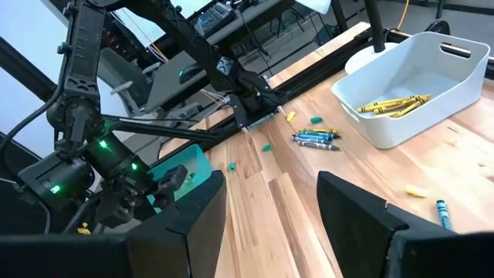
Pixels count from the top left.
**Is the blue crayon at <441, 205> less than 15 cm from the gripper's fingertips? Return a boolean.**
False

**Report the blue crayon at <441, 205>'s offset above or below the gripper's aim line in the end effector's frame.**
12.9 cm down

